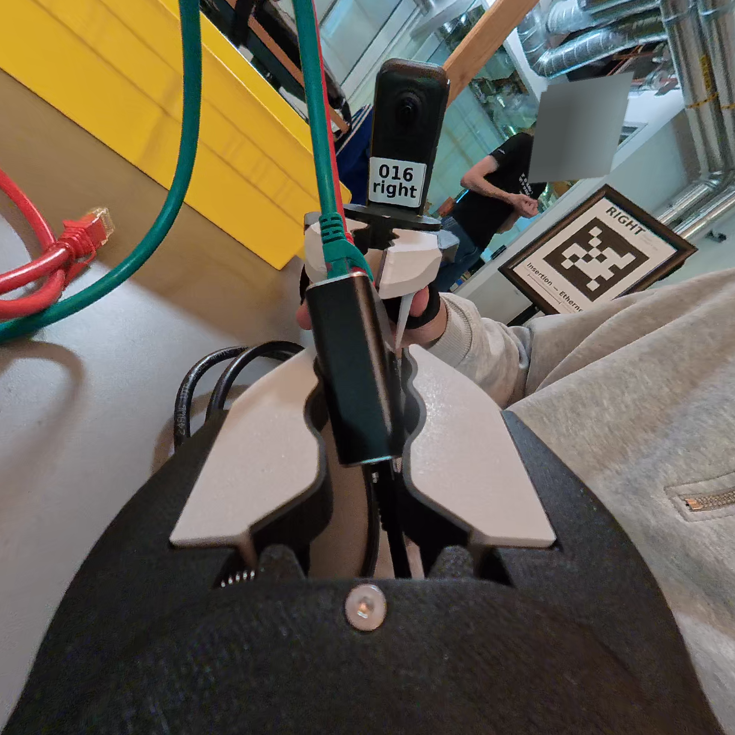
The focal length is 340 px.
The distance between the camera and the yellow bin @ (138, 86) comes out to 24.0 cm.
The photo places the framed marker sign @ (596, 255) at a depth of 78.2 cm.
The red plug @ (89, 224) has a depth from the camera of 17.0 cm.
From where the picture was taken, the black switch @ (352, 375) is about 10.5 cm away.
